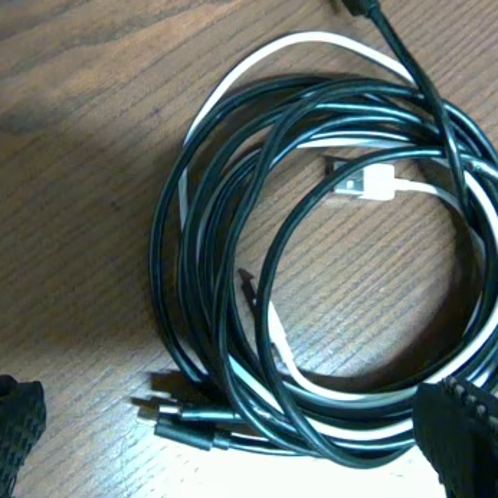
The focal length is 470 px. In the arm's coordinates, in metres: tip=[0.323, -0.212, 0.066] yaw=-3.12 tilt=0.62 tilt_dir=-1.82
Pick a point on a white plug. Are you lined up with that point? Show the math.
White plug: at (372, 183)
Spot straight below the gripper: (190, 362)
Offset right in the picture ~ 0.069 m
Offset up in the picture ~ 0.069 m
Picture right, in the arm's axes = (cos(yaw), sin(yaw)) = (cos(-3.12), sin(-3.12)) = (-1.000, -0.022)
Picture up, in the arm's axes = (-sin(yaw), cos(yaw)) = (0.022, -1.000)
Move = offset right * picture right + offset up * picture up = 0.069 * (-1.000, -0.022) + 0.069 * (0.022, -1.000) = (-0.067, -0.071) m
Target = tip + move = (0.323, -0.212) + (-0.067, -0.071) = (0.256, -0.283) m
Distance to move = sqrt((-0.067)**2 + (-0.071)**2) = 0.098 m
Lined up (within 0.02 m)? 0.098 >= 0.02, so no
